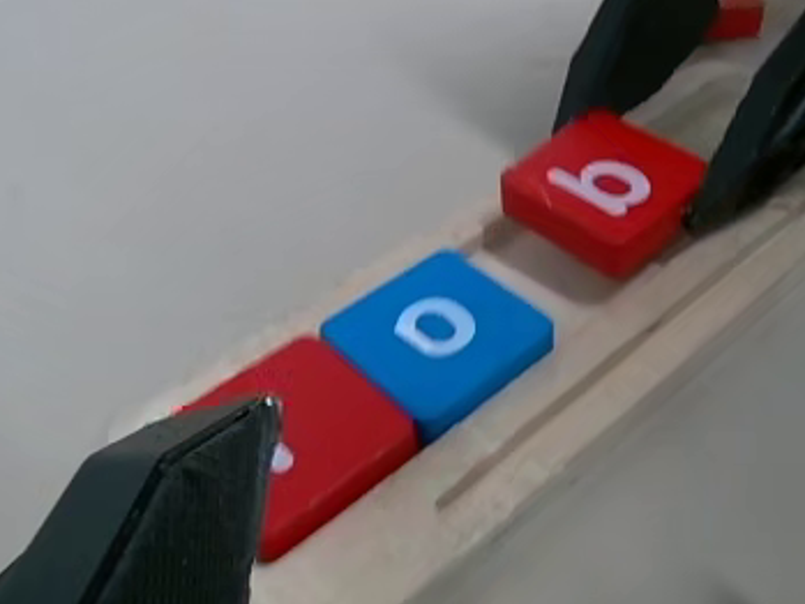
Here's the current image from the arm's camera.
Hey, how wide's the red letter block at column 603, row 190? (Unit: m) Number only.
0.034
What's the depth of the red letter block at column 603, row 190 in this frame? (Unit: m) Number only.
0.176
Distance from the red letter block at column 603, row 190 to the small blue tile at column 439, row 335? (Unit: m) Number only.
0.045
